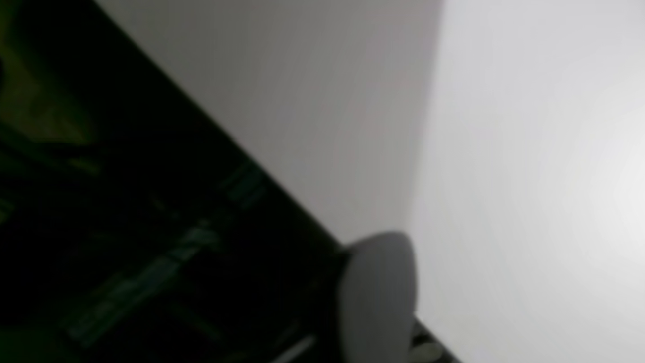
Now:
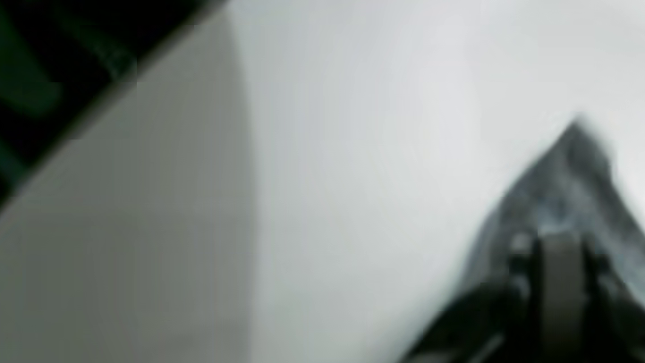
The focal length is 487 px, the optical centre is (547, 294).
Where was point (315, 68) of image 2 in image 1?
out of view
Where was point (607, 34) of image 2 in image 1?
out of view
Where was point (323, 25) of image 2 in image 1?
out of view
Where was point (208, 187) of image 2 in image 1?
out of view
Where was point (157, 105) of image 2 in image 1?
out of view
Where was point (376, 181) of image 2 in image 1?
out of view
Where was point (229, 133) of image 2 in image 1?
out of view
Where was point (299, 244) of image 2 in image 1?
out of view
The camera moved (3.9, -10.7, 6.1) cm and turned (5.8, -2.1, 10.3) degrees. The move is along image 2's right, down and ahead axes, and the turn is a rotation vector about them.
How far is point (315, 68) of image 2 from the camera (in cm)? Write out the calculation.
Match in image 1: out of view, so can't triangulate
Depth by eye ≈ 20.5 cm
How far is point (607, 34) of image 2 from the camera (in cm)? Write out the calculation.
Match in image 1: out of view, so can't triangulate
Depth by eye ≈ 22.7 cm
